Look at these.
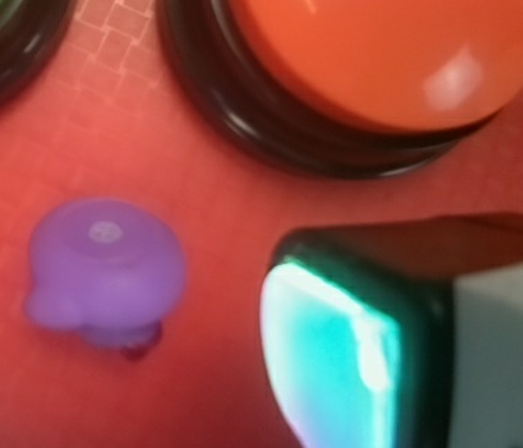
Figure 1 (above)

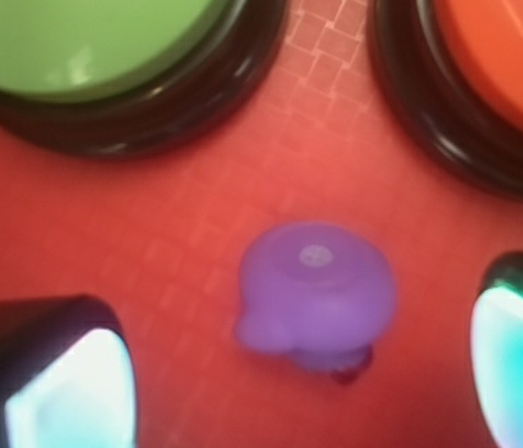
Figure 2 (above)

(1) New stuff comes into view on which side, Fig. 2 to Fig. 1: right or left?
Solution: right
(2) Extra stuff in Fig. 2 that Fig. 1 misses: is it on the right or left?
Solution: left
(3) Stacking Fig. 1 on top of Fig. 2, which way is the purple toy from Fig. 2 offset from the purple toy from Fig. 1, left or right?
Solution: right
